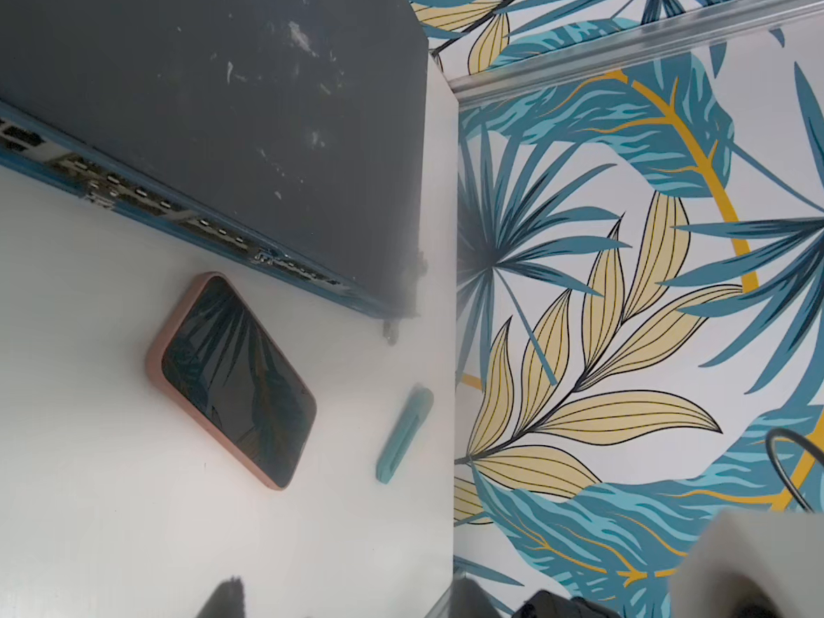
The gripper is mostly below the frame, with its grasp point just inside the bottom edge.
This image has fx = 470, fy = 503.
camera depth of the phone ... 28 centimetres
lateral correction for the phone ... left
